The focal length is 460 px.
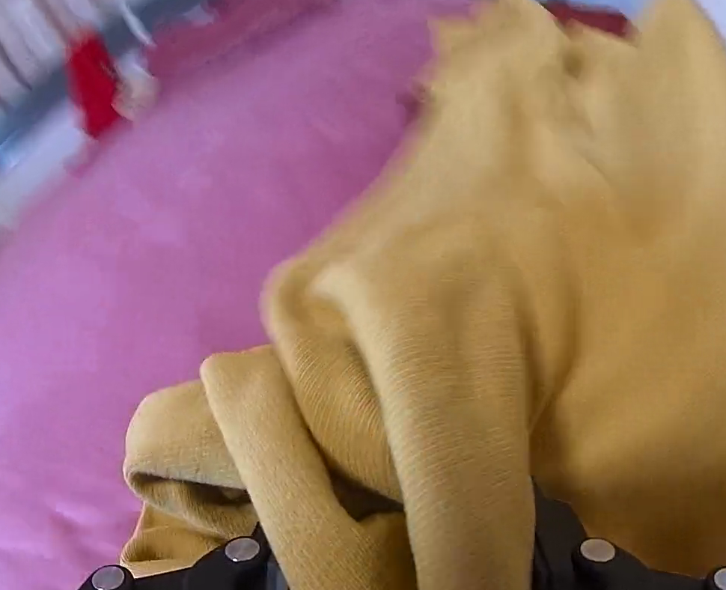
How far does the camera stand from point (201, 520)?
4.28 inches

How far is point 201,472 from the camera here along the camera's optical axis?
0.331ft

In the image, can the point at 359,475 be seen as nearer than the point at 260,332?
Yes

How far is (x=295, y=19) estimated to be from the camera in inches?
52.42

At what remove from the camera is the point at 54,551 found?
267 millimetres

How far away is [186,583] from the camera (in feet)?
0.214

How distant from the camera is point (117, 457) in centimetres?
29.8

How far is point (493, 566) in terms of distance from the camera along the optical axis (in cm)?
6.5

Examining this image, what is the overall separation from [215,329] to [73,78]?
1672 millimetres

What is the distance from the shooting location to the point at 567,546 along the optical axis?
0.072 m

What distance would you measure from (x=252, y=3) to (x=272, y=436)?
1712 millimetres

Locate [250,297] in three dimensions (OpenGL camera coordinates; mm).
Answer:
(-88, -1, -353)

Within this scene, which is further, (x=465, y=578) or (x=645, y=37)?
(x=645, y=37)

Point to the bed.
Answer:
[129,296]

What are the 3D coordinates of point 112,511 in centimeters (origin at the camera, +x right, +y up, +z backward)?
(-18.5, -14.7, -26.9)

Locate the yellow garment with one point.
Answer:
(548,281)

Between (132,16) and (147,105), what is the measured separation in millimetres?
407

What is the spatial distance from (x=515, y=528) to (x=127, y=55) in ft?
6.287

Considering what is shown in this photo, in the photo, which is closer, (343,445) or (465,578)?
(465,578)
